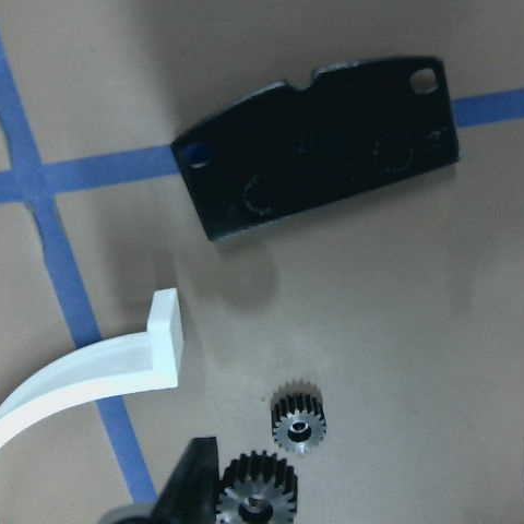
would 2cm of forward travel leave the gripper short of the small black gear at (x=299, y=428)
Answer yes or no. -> yes
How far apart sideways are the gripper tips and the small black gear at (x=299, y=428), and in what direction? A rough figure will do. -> It's 1in left.
